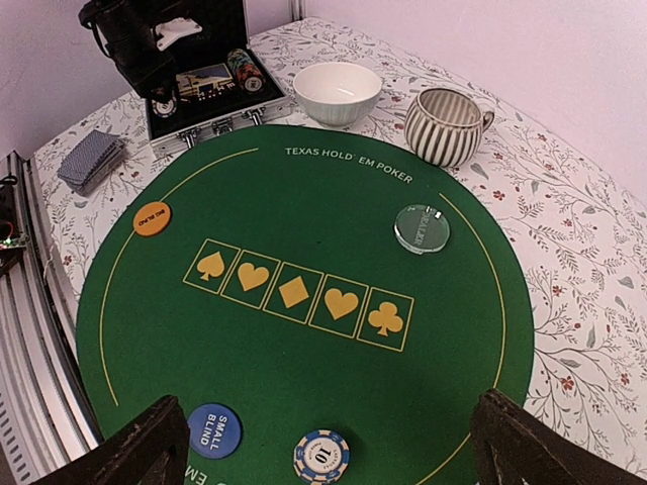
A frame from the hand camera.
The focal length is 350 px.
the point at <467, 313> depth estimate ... 31.1 cm
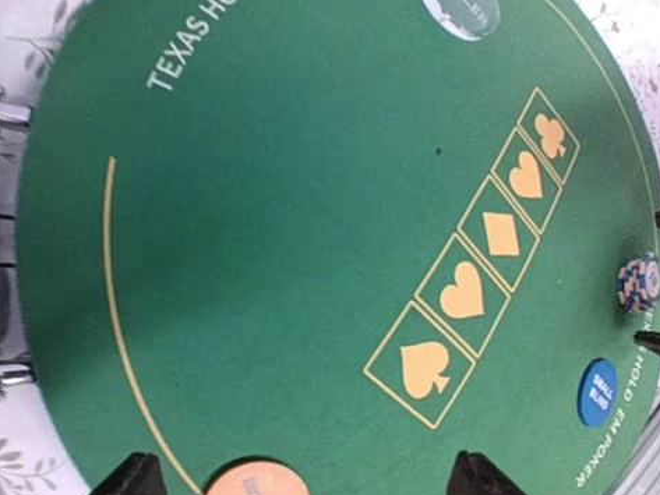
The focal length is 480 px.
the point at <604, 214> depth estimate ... 31.5 cm
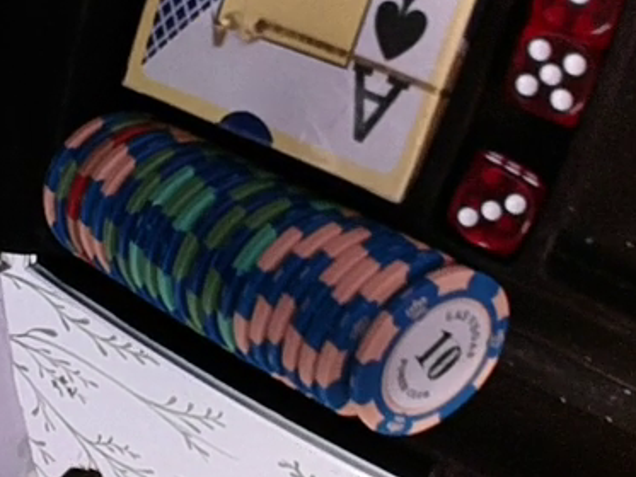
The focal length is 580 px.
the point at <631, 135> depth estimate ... 10.7 cm
